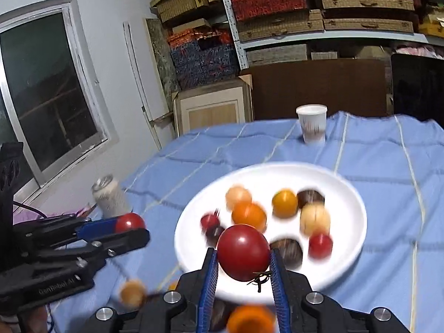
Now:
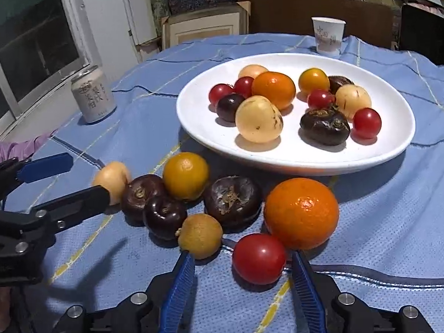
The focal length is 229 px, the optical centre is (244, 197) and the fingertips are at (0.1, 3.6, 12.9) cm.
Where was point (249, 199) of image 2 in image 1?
[219, 320]
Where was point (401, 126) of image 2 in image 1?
[352, 242]
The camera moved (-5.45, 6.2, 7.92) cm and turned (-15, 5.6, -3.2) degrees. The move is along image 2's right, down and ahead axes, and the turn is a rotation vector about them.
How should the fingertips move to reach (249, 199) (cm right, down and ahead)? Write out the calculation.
Match in image 1: (219, 320)
Lens distortion: too large to triangulate
Estimated depth ≈ 15.0 cm
Right of the camera = (x - centre x) * depth / focal length = (249 - 244) * 15.0 / 229 = 0.3 cm
Down from the camera = (y - centre y) * depth / focal length = (199 - 197) * 15.0 / 229 = 0.1 cm
Offset = (right, down, depth) - fingertips = (0.3, 0.1, 15.0) - (0.1, 3.6, 12.9) = (0.2, -3.5, 2.1) cm
If I closed now, would that point be between the fingertips? no
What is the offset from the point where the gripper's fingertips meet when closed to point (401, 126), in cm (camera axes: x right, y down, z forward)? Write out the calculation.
Match in image 1: (352, 242)
Lens distortion: too large to triangulate
Estimated depth ≈ 17.7 cm
Right of the camera ≈ 15.5 cm
Down from the camera ≈ -6.9 cm
Offset = (right, down, depth) - fingertips = (15.5, -6.9, 17.7) - (0.1, 3.6, 12.9) = (15.4, -10.5, 4.8) cm
If I closed now, would that point be between the fingertips? no
